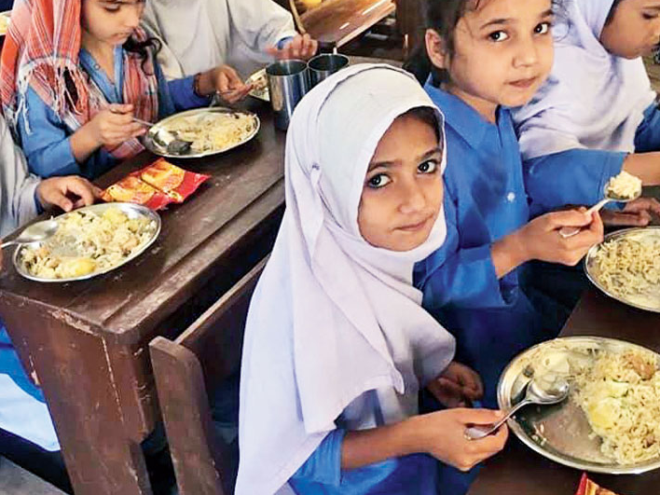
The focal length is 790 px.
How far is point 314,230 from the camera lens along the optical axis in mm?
1183

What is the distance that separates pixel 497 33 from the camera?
1.46 m

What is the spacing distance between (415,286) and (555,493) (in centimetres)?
55

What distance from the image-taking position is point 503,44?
4.80 ft

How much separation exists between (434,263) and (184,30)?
1.45 m

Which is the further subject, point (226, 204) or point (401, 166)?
point (226, 204)

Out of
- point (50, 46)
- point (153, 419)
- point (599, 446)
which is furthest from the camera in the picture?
point (50, 46)

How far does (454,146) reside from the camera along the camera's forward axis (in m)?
1.53

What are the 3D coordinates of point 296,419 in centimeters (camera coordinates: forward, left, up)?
(120, 5, -26)

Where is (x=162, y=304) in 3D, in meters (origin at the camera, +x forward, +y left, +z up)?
(1.38, 0.29, -0.10)

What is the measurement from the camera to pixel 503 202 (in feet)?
5.26

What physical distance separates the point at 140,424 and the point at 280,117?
838 mm

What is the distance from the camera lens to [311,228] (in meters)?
1.19

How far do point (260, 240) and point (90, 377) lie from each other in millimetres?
438

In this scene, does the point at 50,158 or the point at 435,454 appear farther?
the point at 50,158

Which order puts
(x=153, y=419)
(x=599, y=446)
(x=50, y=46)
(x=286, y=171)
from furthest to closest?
1. (x=50, y=46)
2. (x=153, y=419)
3. (x=286, y=171)
4. (x=599, y=446)

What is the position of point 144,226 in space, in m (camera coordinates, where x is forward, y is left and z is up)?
(1.60, 0.38, 0.04)

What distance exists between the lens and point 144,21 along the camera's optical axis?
7.85 feet

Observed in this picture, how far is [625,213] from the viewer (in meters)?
1.57

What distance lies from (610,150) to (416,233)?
2.73 ft

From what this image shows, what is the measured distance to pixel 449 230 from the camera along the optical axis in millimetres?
1492

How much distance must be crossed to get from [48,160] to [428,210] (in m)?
1.16

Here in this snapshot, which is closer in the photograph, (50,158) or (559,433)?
(559,433)
